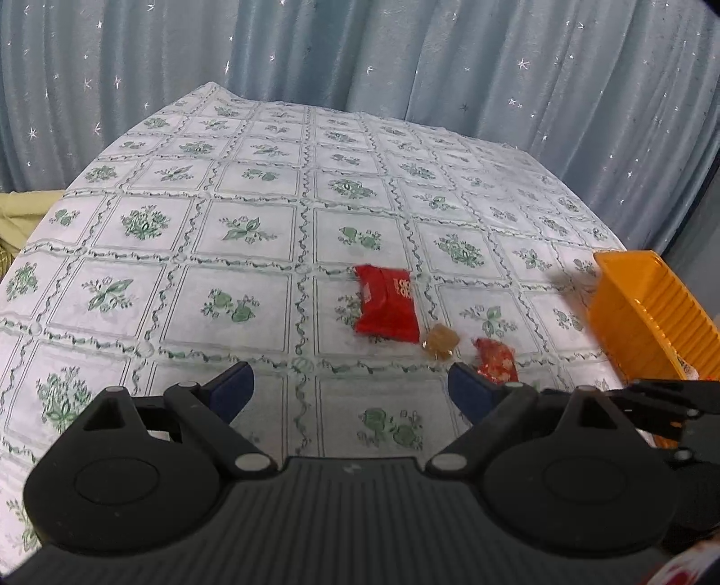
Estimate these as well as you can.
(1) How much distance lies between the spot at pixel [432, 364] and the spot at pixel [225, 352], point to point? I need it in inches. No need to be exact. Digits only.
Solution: 5
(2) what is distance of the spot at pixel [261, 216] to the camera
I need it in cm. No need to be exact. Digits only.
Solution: 30
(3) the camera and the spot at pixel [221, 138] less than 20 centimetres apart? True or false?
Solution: False
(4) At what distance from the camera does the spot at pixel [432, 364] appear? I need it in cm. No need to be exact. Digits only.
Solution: 22
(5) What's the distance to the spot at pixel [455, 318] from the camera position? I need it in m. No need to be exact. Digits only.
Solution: 0.26
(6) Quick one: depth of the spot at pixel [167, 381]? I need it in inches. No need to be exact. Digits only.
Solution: 7
